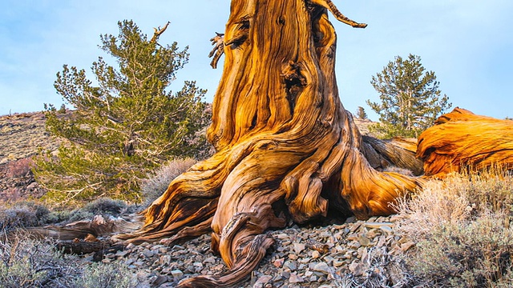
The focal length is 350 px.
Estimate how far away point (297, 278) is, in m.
3.400
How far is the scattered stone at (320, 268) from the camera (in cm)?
348.6
